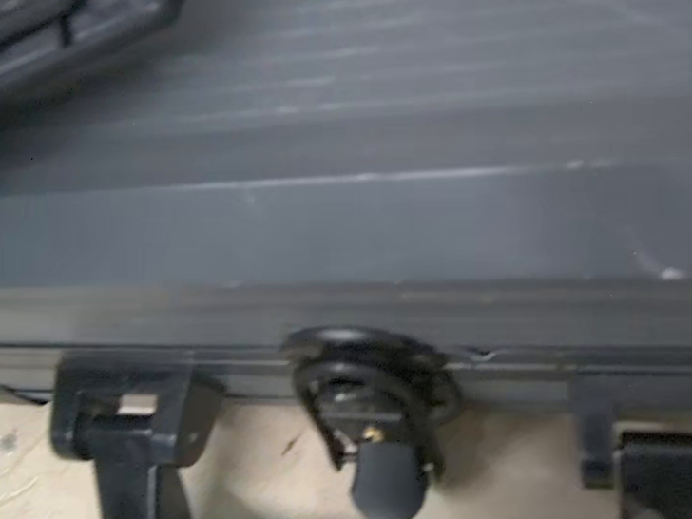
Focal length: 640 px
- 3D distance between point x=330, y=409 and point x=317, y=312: 2.6 centimetres
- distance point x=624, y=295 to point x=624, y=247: 0.7 centimetres
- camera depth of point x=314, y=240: 8.6 centimetres
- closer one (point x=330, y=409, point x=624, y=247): Point x=624, y=247
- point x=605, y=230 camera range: 7.4 centimetres
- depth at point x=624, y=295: 7.6 centimetres
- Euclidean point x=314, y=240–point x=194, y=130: 2.4 centimetres
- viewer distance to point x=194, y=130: 9.5 centimetres
